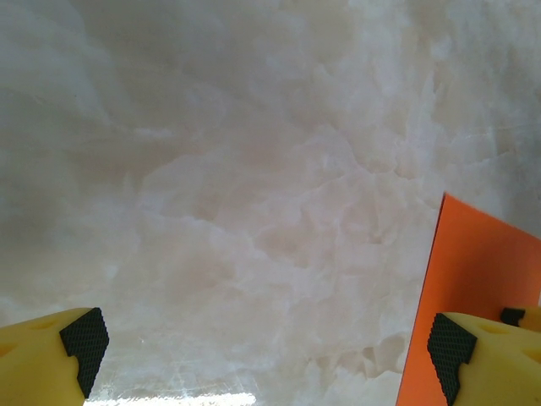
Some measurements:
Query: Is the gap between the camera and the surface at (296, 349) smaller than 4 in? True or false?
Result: False.
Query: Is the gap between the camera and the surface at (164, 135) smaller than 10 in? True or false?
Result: True.
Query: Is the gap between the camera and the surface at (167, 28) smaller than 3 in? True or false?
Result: False.
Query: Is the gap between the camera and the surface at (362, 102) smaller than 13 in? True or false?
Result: True.
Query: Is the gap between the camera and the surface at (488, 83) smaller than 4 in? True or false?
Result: False.
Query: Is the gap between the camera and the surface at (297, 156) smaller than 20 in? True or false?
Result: True.
